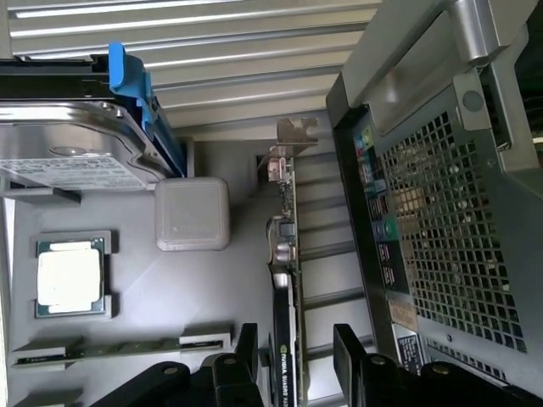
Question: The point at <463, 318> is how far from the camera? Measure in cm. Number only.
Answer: 17.1

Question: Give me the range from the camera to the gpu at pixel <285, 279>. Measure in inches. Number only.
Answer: 7.5

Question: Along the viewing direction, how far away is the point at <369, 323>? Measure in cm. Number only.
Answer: 27.3

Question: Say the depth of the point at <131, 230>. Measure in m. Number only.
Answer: 0.260

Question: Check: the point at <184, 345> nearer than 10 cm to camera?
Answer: no

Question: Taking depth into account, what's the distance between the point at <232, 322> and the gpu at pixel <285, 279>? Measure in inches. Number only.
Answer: 3.7

